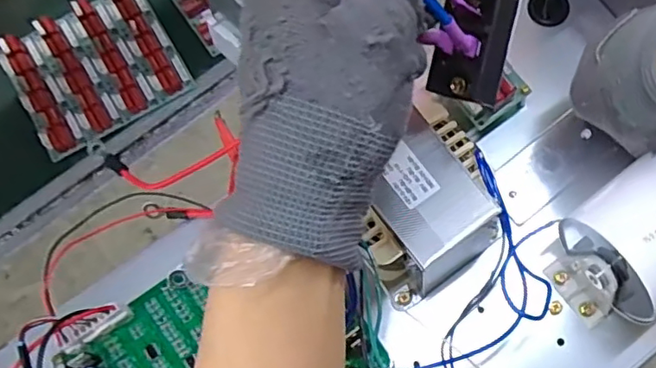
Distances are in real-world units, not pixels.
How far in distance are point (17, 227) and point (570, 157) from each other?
63.2 centimetres

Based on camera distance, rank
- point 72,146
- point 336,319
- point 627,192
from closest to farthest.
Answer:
point 336,319
point 627,192
point 72,146

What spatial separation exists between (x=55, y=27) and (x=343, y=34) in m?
0.700

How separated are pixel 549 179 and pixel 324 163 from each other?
0.235 meters

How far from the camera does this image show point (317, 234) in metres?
0.196

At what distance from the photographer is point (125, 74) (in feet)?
2.484

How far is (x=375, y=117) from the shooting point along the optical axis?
0.619ft

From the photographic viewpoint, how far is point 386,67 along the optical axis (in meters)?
0.188

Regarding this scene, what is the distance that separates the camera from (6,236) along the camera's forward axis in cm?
74.0

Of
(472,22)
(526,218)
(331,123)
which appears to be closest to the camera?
(331,123)

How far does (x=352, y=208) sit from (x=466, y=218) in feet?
0.354

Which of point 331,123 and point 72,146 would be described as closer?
point 331,123

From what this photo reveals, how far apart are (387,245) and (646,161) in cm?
15.3

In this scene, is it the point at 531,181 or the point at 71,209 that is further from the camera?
the point at 71,209

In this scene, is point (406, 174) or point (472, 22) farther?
point (406, 174)

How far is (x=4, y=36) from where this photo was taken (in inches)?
31.17

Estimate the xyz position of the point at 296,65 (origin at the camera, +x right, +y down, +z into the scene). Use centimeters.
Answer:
(-0.8, -3.6, 18.9)

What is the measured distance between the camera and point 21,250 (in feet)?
2.408

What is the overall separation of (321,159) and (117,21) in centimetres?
67.7

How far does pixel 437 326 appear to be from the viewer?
14.76 inches

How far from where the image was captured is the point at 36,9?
0.805m

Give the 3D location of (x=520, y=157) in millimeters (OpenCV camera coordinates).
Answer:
(132, -19, 375)

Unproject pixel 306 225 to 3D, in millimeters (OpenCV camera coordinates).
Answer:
(-6, 14, 195)
